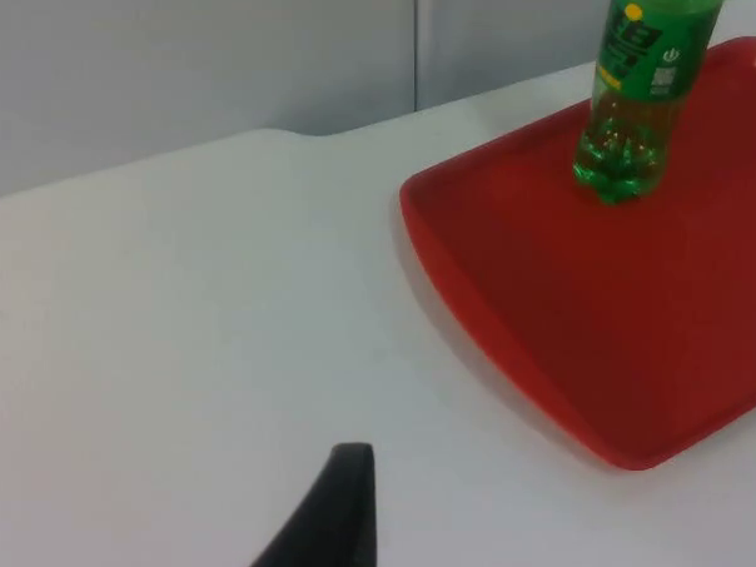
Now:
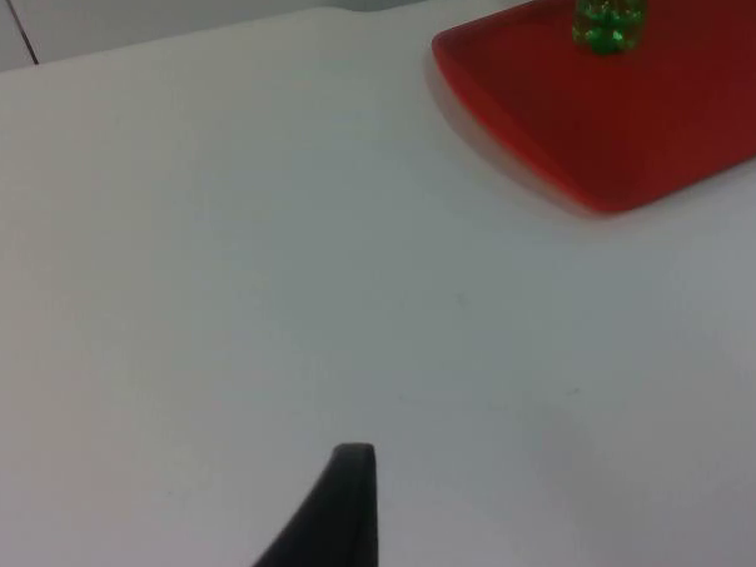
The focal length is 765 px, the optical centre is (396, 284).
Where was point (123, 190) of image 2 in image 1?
[2, 432]
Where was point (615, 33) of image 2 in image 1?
[626, 180]
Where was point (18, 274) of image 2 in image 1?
out of view
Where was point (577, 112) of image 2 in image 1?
[585, 294]
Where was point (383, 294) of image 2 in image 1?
out of view
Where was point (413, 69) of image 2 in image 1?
[379, 224]
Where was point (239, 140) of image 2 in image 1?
[157, 344]
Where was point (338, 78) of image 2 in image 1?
[285, 239]
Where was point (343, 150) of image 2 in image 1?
[290, 357]
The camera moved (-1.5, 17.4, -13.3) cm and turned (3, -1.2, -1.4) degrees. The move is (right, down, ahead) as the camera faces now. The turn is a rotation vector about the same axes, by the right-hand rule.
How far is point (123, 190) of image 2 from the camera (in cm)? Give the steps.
In image 1: (2, 432)
Lens distortion: small
With the camera's turn undone = (2, 432) rotated by (-3, 1.2, 1.4) degrees = (14, 463)
Disparity in y = 463 - 190 = 273 px
Pixels from centre = 463 - 284 = 179 px
Depth = (focal length · move down - pixels from centre · move ahead) / disparity = (765 · 17.4 - 179 · (-13.3)) / 273 = (13311 - (-2380.7)) / 273 = 15691.7 / 273 = 57.5 cm
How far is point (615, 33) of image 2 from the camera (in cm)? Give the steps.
In image 1: (626, 180)
Lens distortion: small
With the camera's turn undone = (626, 180) rotated by (-3, 1.2, 1.4) degrees = (644, 226)
Disparity in y = 226 - 33 = 193 px
Pixels from centre = 226 - 284 = -58 px
Depth = (focal length · move down - pixels from centre · move ahead) / disparity = (765 · 17.4 - (-58) · (-13.3)) / 193 = (13311 - 771.4) / 193 = 12539.6 / 193 = 65.0 cm
